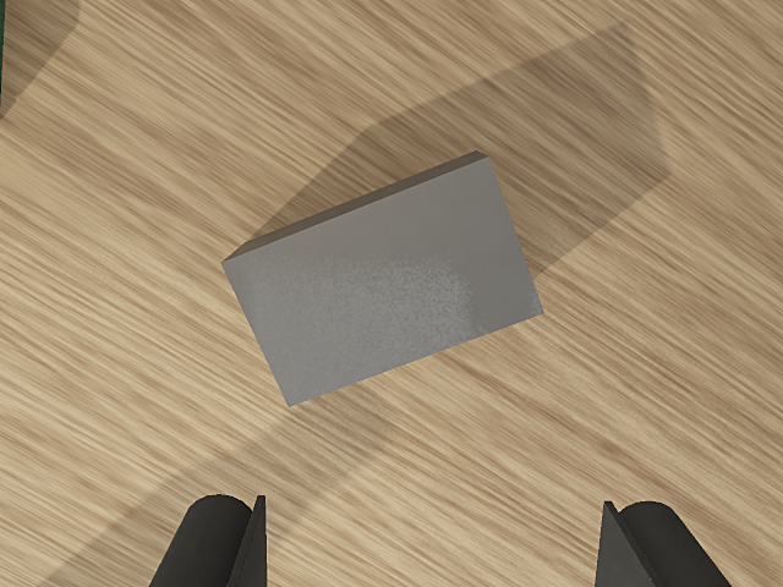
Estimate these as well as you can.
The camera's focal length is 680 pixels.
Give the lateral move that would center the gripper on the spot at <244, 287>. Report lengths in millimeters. left by 50 mm
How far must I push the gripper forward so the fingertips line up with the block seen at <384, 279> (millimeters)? 102 mm
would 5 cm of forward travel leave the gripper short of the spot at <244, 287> yes
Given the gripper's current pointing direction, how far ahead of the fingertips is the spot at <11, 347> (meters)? 0.139 m
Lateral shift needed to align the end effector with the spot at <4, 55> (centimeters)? left by 13.2 cm
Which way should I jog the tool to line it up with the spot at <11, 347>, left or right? left
